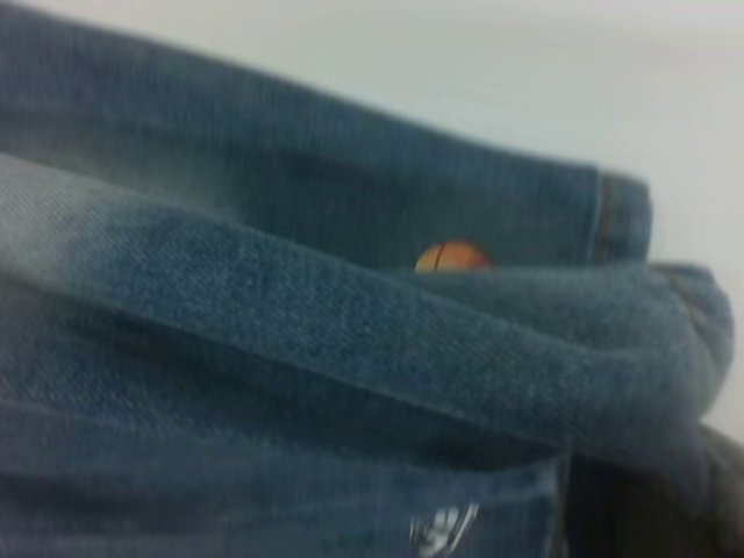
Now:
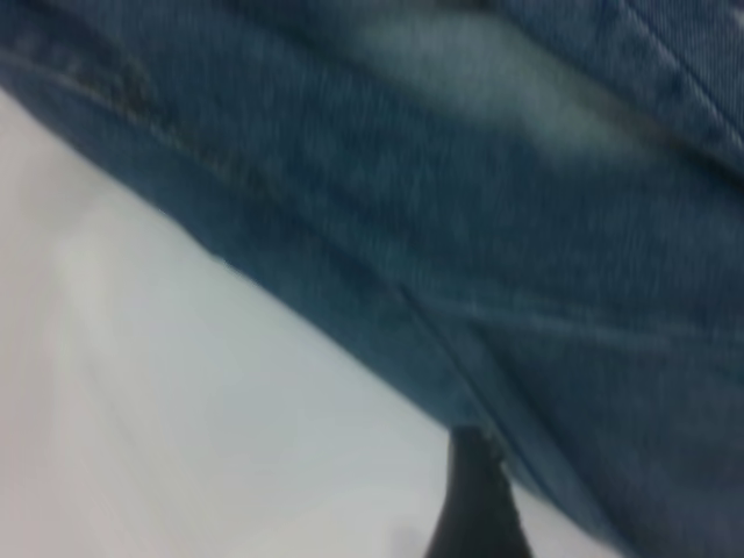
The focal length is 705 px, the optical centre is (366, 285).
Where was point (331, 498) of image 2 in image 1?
out of view
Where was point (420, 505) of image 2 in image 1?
out of view
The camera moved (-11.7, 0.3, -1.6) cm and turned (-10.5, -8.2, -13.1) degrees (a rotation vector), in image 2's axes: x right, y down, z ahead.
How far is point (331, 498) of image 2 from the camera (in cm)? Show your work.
Same point in image 1: out of view, so can't triangulate
Estimated depth ≈ 24.8 cm
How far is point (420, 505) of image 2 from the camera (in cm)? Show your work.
Same point in image 1: out of view, so can't triangulate
Estimated depth ≈ 24.5 cm
